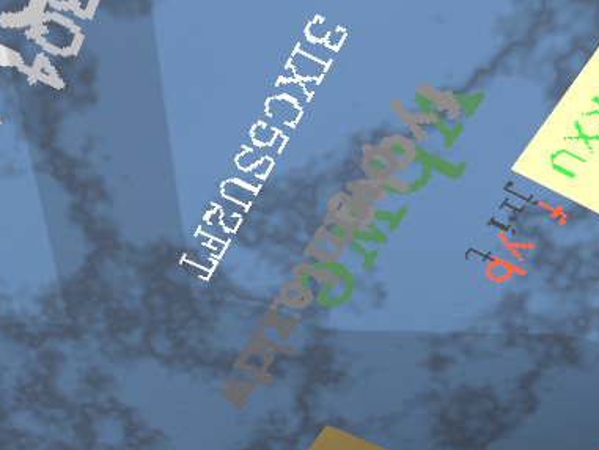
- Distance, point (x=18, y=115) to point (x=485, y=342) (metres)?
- roughly 0.066 m
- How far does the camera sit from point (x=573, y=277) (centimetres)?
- Approximately 12.7 cm.
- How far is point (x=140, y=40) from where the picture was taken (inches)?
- The camera is 4.4 in from point (x=140, y=40).
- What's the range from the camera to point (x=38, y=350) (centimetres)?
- About 13.6 cm.
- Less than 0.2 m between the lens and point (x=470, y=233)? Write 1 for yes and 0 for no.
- 1
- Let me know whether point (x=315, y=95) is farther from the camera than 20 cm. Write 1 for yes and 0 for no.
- 0
